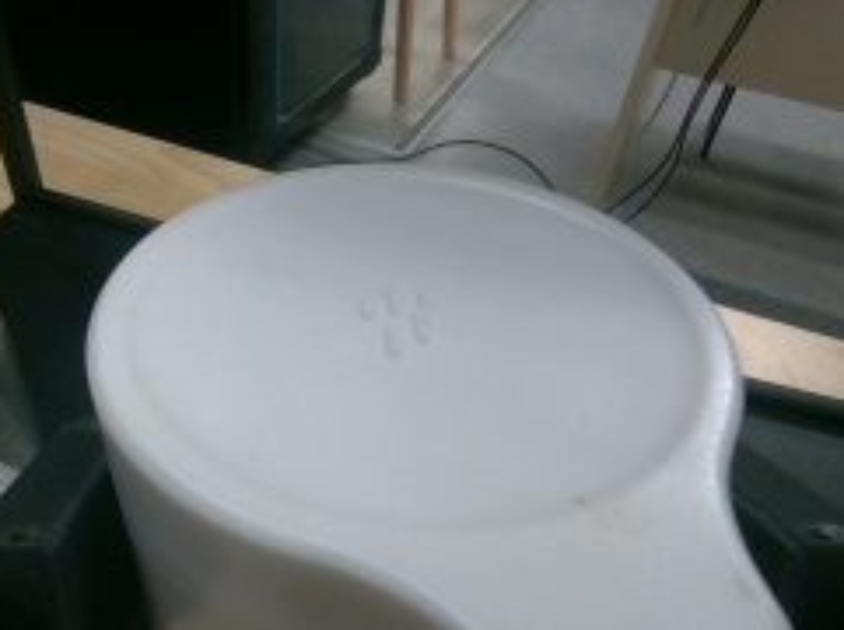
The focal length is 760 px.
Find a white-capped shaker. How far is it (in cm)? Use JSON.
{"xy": [414, 369], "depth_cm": 5.7}
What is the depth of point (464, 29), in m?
2.18
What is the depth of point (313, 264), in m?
0.07
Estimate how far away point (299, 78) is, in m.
1.49
